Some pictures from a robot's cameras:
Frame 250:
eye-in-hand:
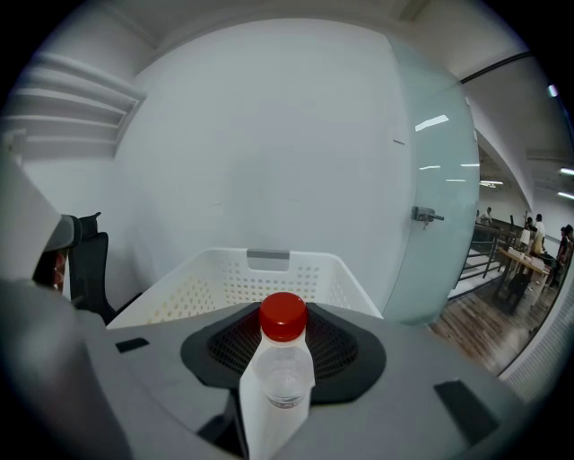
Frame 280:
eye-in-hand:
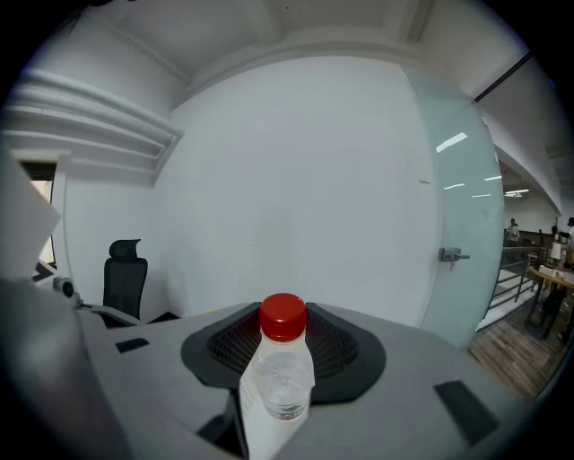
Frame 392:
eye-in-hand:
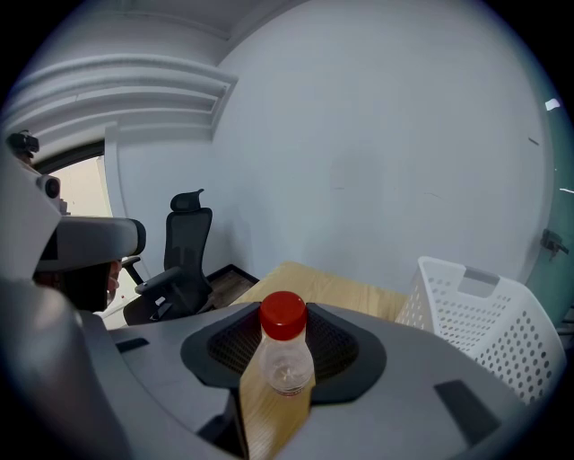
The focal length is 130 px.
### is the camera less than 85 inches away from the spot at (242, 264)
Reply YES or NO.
YES

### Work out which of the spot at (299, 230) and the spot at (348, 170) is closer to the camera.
the spot at (348, 170)

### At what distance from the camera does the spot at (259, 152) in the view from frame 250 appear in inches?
about 25.0 inches

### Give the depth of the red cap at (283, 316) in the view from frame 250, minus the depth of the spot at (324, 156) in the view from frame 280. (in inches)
-23.5 inches

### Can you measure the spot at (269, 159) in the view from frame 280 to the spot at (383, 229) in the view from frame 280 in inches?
about 30.5 inches

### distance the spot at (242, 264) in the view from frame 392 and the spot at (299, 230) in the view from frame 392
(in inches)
about 36.9 inches

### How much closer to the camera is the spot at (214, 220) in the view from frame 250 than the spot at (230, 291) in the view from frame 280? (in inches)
7.1 inches

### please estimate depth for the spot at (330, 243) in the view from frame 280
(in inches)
about 28.9 inches

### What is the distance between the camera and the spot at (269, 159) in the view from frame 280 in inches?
about 29.9 inches

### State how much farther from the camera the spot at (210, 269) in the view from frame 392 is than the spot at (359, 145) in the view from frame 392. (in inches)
about 40.8 inches

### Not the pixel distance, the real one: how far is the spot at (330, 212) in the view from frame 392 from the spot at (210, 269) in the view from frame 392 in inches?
about 60.6 inches

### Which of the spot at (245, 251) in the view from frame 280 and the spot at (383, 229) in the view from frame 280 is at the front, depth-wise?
the spot at (383, 229) in the view from frame 280

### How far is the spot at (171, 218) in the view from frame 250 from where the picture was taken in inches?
about 30.4 inches

